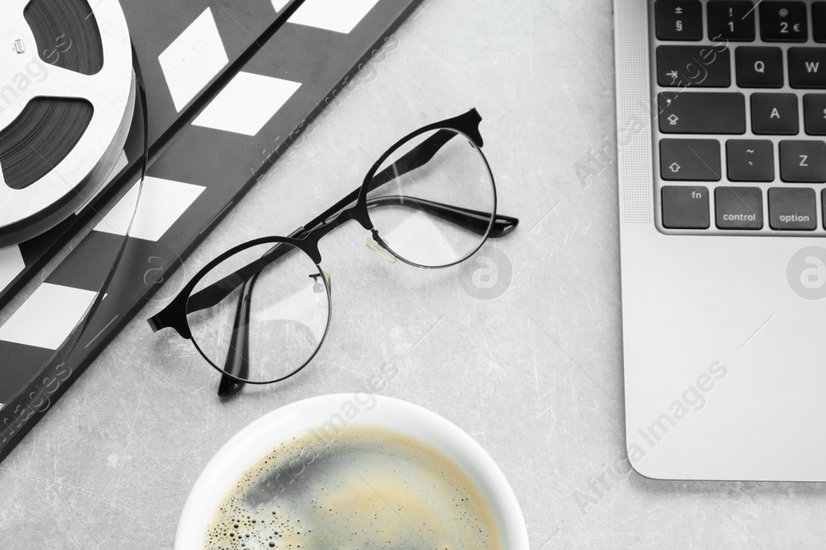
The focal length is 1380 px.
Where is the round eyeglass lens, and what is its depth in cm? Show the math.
Location: (260, 313)
Edges: (201, 354), (321, 268)
Span in the image = sqrt((321 - 201)**2 + (354 - 268)**2) = 148 px
Physical span ~ 5.4 cm
Distance = focal length * physical span / span in the image = 1380 * 5.4 / 148 = 50.4 cm
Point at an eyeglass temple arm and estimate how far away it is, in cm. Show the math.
Location: (341, 217)
Edges: (149, 319), (511, 217)
Span in the image = sqrt((511 - 149)**2 + (319 - 217)**2) = 376 px
Physical span ~ 13.9 cm
Distance = focal length * physical span / span in the image = 1380 * 13.9 / 376 = 51.0 cm
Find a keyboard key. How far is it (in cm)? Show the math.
Location: (702, 112)
Edges: (660, 112), (745, 113)
Span in the image = sqrt((745 - 660)**2 + (113 - 112)**2) = 85 px
Physical span ~ 3.1 cm
Distance = focal length * physical span / span in the image = 1380 * 3.1 / 85 = 50.3 cm
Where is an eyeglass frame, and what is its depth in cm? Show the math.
Location: (332, 223)
Edges: (155, 331), (484, 155)
Span in the image = sqrt((484 - 155)**2 + (331 - 155)**2) = 373 px
Physical span ~ 13.7 cm
Distance = focal length * physical span / span in the image = 1380 * 13.7 / 373 = 50.7 cm
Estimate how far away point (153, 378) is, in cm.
49.9
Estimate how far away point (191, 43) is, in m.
0.503
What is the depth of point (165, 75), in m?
0.502
